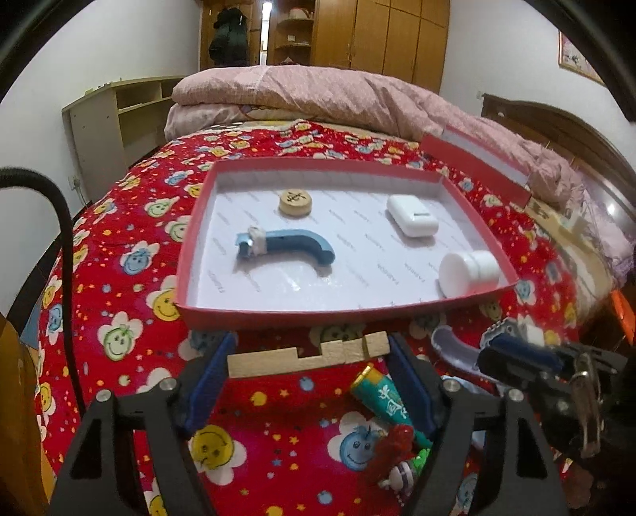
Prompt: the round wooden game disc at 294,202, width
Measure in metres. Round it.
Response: Around 0.03 m

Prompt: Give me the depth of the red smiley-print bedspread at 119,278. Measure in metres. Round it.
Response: Around 0.16 m

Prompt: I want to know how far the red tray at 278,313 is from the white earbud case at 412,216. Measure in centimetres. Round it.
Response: Around 16 cm

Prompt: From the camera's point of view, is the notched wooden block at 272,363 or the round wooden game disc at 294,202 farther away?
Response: The round wooden game disc

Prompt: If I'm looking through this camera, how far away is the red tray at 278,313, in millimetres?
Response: Around 126 mm

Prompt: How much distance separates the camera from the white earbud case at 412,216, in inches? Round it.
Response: Around 8 in

